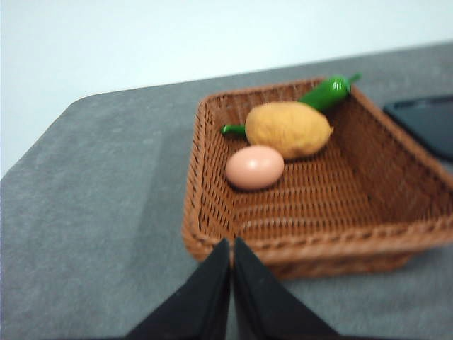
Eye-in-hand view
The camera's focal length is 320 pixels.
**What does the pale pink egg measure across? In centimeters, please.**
5.8

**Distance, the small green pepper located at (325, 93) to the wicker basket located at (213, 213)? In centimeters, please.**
21.4

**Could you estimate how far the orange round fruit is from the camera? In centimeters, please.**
33.3

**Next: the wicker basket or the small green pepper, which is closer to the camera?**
wicker basket

